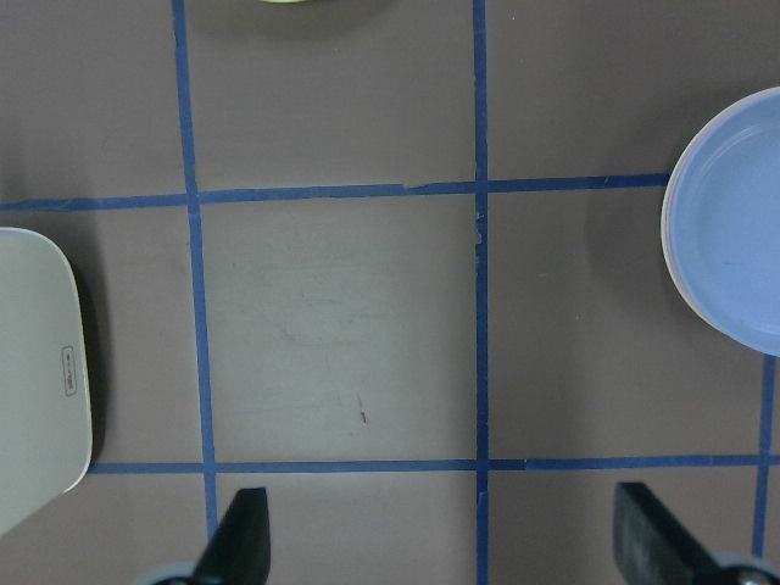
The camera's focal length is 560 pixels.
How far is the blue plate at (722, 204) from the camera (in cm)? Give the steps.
Actual size ≈ 16.9 cm
Edge pixels: (720, 113), (720, 330)
Apparent size = 330 - 113 = 217 px
Distance from the camera = focal length × actual size / apparent size = 560 × 16.9 / 217 = 43.6 cm
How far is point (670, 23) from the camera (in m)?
0.443
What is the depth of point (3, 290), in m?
0.402
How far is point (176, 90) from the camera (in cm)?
46.4
